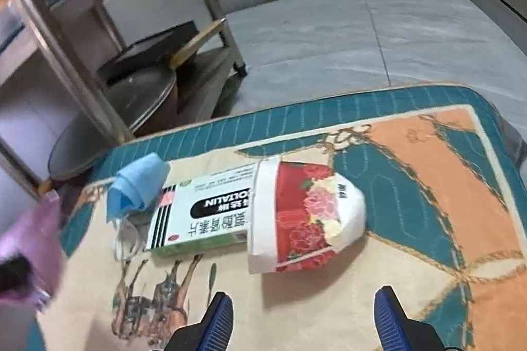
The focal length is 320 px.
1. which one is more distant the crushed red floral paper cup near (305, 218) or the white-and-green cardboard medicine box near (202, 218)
The white-and-green cardboard medicine box
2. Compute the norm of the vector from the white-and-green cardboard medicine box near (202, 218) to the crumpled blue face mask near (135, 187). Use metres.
0.070 m
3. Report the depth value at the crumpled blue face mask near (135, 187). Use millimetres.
250 mm
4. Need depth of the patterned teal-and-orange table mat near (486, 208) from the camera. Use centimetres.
21.0 cm
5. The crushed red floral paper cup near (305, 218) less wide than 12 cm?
Yes
